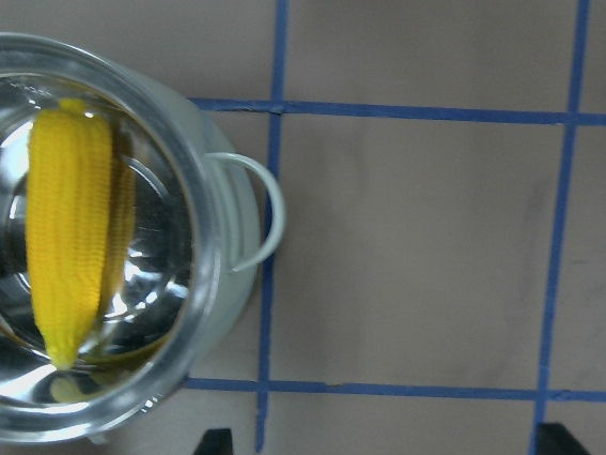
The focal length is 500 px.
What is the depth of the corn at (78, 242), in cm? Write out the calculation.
Actual size ~ 17.5 cm
Edges: (76, 358), (82, 102)
Size in the image = sqrt((82 - 76)**2 + (358 - 102)**2) = 256 px
Distance from the camera = focal length * actual size / size in the image = 500 * 17.5 / 256 = 34.2 cm
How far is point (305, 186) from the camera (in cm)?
41.1
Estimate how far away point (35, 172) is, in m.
0.320
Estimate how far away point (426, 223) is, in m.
0.415
